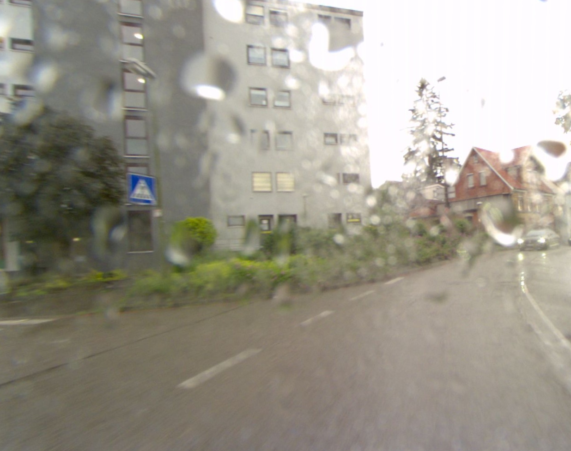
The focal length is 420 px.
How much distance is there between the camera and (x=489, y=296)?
9.48m

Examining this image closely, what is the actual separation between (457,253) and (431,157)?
40053 mm

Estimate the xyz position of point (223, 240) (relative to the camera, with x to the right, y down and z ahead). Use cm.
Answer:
(-344, 97, 2790)

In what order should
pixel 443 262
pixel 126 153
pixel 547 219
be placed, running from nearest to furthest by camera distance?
pixel 443 262
pixel 126 153
pixel 547 219

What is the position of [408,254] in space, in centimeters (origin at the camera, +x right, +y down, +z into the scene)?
(508, 118, 1660)

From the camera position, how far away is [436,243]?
2043cm

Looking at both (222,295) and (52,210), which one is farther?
(52,210)

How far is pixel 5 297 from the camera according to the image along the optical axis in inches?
611

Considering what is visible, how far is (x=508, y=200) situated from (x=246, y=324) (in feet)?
119

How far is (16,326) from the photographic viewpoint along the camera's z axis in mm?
11389

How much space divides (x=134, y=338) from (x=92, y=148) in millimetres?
10036

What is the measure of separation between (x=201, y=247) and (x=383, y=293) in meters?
14.9

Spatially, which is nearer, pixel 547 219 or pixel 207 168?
pixel 207 168

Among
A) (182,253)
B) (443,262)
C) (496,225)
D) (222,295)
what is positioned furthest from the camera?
(496,225)

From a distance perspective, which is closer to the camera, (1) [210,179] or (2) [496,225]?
(1) [210,179]

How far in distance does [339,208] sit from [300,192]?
279cm

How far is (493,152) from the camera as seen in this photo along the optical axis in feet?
136

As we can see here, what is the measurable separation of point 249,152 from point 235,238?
18.2ft

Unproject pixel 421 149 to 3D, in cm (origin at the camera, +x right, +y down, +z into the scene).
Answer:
(1900, -1074, 5653)

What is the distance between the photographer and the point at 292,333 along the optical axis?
767cm

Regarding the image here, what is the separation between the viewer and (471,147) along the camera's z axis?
40579mm

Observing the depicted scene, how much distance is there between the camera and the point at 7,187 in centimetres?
1635

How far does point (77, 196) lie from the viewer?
18.3 metres
